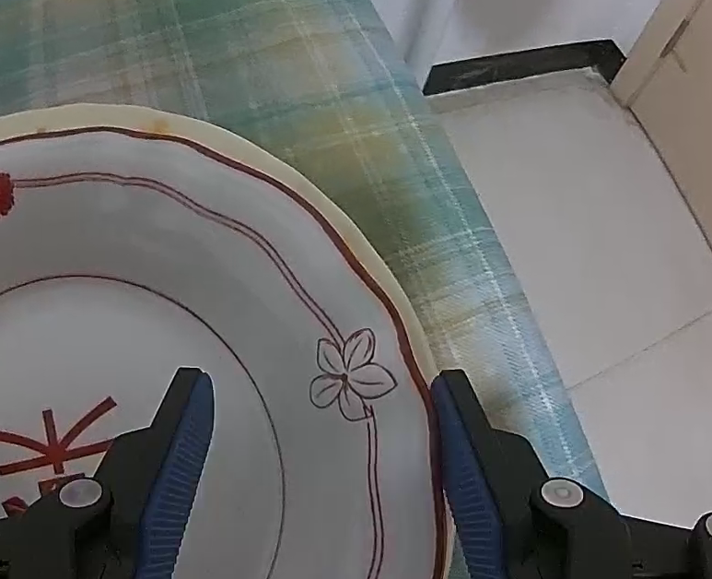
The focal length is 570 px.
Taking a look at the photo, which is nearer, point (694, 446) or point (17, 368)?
point (17, 368)

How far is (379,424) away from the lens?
0.12 meters

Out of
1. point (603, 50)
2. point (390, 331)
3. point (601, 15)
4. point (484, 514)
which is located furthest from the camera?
point (603, 50)

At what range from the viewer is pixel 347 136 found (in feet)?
0.67

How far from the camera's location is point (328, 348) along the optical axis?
0.12 m

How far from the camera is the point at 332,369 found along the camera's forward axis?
124 mm

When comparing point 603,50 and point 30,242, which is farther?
point 603,50

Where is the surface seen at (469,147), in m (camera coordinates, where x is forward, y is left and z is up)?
(1.077, -0.225, 0.274)

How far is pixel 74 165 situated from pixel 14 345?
5.2 centimetres

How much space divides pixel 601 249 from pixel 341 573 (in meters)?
1.05

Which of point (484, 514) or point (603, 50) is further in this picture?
point (603, 50)

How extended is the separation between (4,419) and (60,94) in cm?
13.7

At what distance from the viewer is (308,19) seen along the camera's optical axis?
224mm

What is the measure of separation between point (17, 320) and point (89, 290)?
2.3 cm

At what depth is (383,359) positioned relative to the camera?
0.392 ft

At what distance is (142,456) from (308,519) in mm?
50

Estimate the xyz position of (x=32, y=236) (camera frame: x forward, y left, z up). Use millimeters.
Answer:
(134, 86, 13)

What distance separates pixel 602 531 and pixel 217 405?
96 mm

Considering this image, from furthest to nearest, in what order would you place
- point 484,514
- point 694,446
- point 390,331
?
point 694,446, point 390,331, point 484,514

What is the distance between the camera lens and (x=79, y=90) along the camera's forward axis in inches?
7.88

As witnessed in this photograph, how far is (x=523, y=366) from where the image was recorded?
18.1 cm

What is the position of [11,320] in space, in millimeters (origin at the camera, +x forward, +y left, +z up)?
(135, 94, -10)

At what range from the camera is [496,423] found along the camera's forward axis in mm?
174
